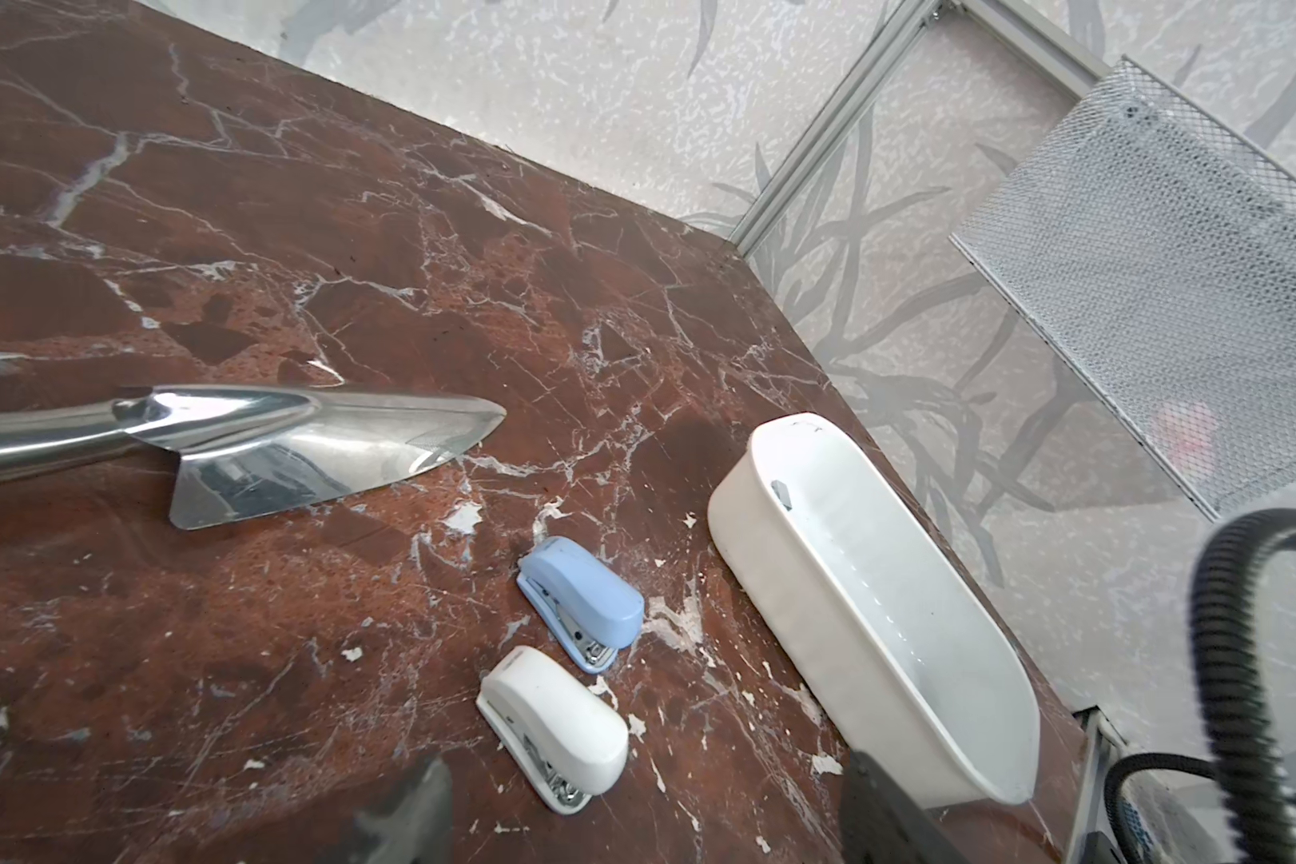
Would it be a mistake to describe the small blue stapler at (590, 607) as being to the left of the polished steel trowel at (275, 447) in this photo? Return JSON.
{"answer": "yes"}
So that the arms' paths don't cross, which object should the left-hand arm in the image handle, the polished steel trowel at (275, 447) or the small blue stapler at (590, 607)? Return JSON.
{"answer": "the polished steel trowel"}
